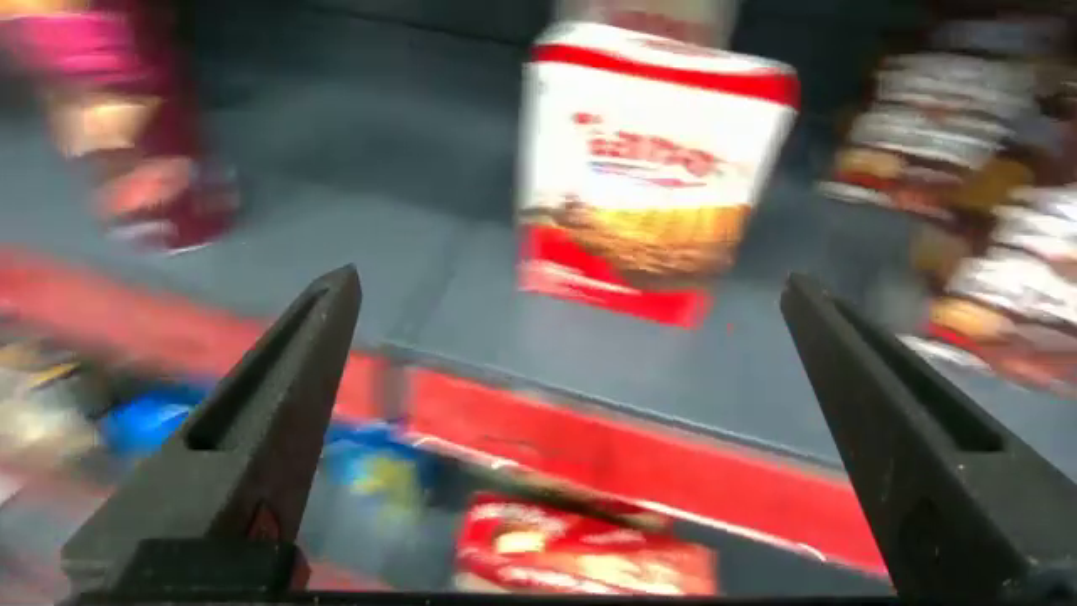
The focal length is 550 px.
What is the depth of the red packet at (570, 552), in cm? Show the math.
Real span ~ 24.0 cm
Opposite edges: (460, 536), (713, 574)
Apparent span = sqrt((713 - 460)**2 + (574 - 536)**2) = 256 px
Depth = focal length * real span / apparent span = 550 * 24.0 / 256 = 51.6 cm
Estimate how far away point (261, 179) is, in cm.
38.9
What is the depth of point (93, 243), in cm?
33.0
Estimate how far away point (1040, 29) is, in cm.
29.0
